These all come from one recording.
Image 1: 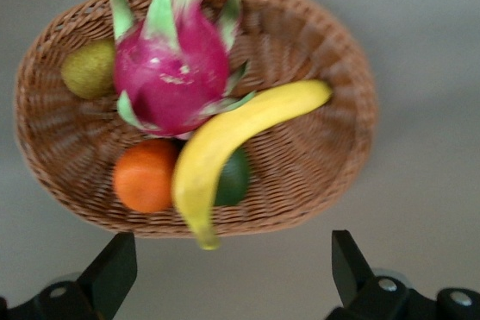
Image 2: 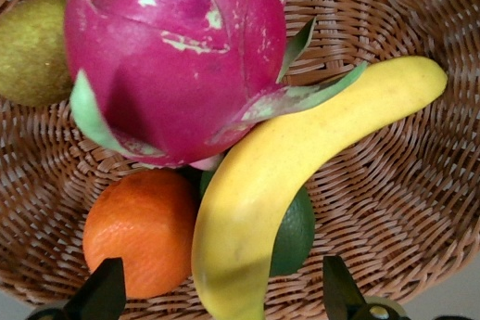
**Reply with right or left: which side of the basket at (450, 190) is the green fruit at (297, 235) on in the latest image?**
left

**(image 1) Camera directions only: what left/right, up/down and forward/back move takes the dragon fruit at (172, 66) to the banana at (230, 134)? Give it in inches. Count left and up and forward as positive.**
-1.5, -2.0, +1.8

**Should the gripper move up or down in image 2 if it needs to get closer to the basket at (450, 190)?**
up

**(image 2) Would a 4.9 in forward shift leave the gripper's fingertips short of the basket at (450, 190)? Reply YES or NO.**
NO

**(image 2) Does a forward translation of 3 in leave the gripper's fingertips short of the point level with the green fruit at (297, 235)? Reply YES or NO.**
NO

